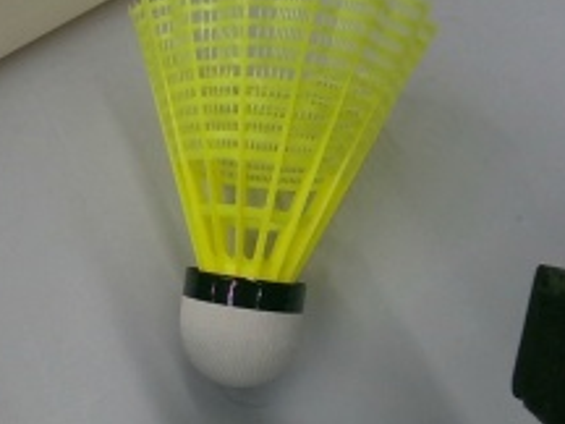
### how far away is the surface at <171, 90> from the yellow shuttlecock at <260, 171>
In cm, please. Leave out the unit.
2.6

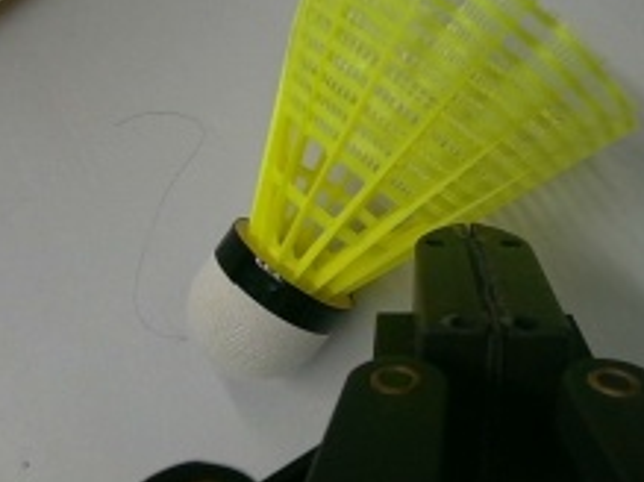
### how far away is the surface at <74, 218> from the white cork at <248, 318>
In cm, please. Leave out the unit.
8.4

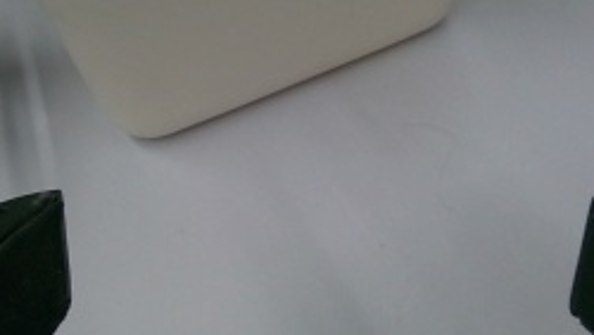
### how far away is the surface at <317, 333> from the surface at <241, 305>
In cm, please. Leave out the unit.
3.9

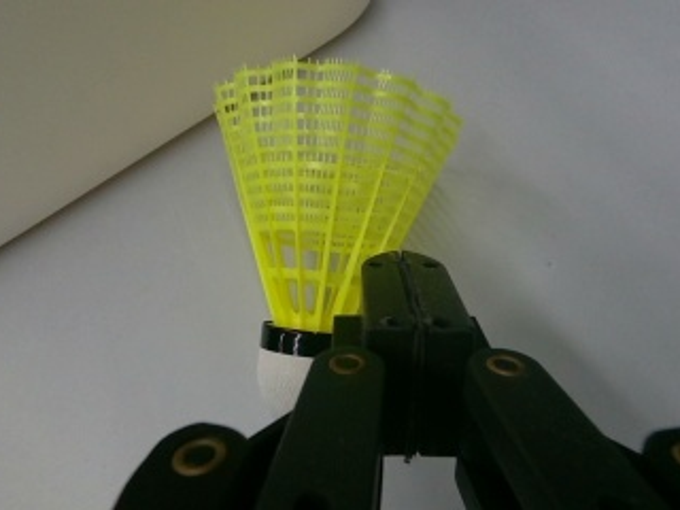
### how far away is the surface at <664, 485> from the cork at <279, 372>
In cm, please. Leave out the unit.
6.9

